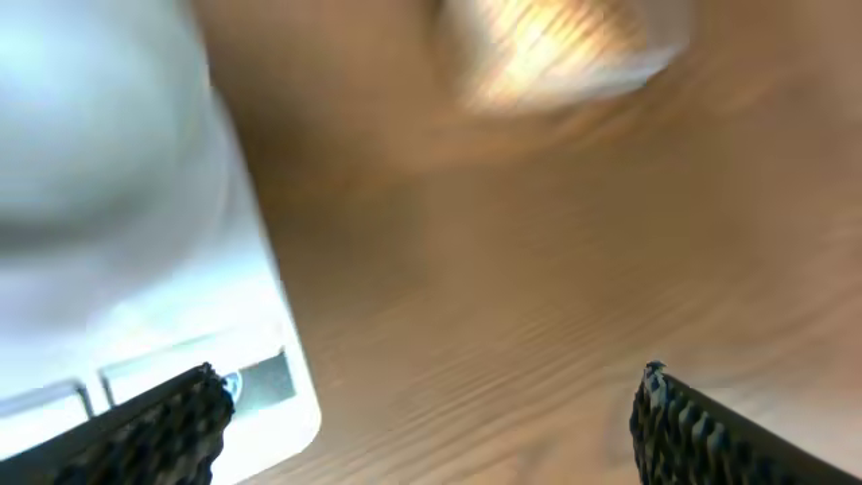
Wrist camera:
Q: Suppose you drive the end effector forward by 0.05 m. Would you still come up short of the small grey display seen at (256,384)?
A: Yes
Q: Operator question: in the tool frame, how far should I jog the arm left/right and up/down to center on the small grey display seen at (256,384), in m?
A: Left: 0.074 m, down: 0.062 m
